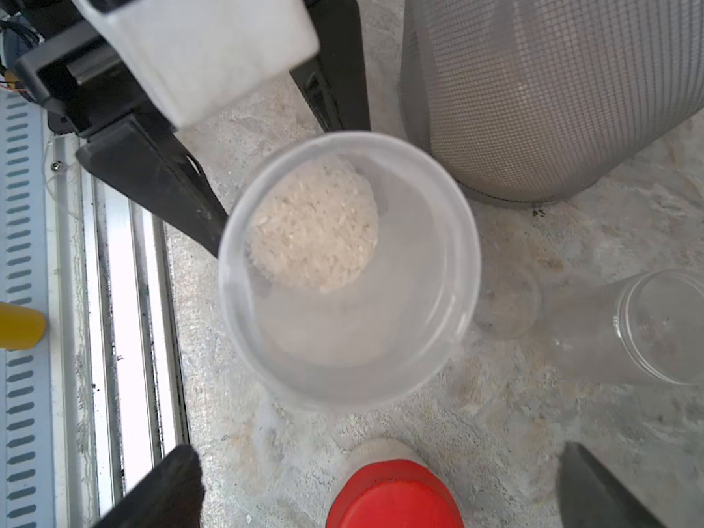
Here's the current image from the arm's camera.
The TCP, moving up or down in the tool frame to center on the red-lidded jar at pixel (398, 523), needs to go 130 mm down.
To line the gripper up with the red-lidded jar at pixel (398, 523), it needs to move 13 mm to the right.
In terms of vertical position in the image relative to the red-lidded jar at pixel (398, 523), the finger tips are further up.
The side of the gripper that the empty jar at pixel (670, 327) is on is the right.
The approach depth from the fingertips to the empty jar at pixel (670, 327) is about 143 mm.
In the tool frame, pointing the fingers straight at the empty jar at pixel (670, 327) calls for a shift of 177 mm to the right and 84 mm down.
